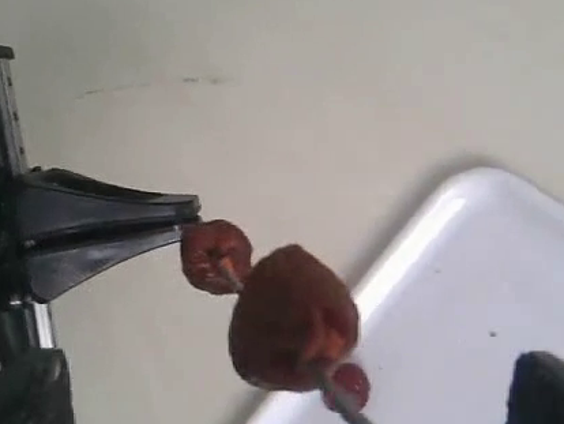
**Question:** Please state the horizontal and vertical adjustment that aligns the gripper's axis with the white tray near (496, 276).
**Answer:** Right 4.3in, down 3.1in

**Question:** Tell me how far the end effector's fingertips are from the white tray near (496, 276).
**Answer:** Approx. 9.8in

